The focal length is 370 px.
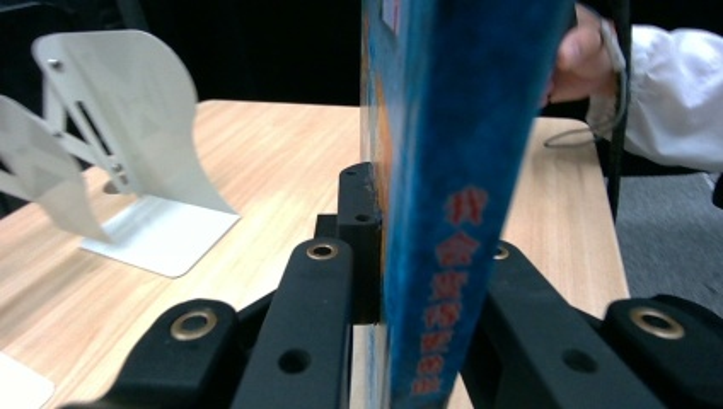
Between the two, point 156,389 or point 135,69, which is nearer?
point 156,389

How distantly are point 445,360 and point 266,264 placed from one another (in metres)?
0.264

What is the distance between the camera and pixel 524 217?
33.0 cm

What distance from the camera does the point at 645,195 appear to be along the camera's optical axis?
4.649 ft

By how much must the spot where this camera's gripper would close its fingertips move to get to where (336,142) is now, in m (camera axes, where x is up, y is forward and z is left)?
(0.083, 0.367, 0.042)

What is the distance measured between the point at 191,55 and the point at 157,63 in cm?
118.4

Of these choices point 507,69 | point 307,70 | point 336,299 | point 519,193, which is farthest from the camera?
point 307,70

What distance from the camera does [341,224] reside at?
0.290ft

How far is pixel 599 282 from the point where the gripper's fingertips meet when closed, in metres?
0.230

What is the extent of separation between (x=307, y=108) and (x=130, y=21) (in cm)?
96.6

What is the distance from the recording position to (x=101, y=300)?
11.57 inches

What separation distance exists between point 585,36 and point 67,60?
42.7cm

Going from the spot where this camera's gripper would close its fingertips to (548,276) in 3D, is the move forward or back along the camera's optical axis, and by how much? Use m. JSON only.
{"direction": "forward", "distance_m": 0.161}

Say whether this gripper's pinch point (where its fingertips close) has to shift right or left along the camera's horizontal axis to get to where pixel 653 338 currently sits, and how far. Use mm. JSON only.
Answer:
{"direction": "right", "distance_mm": 35}

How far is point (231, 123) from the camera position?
21.82 inches

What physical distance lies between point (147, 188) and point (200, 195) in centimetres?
8.2

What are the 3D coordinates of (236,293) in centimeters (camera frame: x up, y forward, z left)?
(-6.9, 28.7, 9.8)

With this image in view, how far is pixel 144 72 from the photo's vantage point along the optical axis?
0.962 ft

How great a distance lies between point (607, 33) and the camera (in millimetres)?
298

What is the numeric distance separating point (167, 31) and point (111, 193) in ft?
3.414

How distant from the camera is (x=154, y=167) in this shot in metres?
0.373

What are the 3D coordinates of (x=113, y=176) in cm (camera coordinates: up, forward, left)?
(2.9, 37.8, 25.5)

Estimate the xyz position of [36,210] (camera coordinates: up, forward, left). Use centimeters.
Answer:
(-0.6, 41.1, 36.4)

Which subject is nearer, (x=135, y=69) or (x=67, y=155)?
(x=67, y=155)

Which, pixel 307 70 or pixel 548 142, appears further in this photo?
pixel 307 70

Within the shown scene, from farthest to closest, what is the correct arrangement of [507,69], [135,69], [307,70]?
[307,70] → [135,69] → [507,69]

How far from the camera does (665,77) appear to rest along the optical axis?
34.0cm
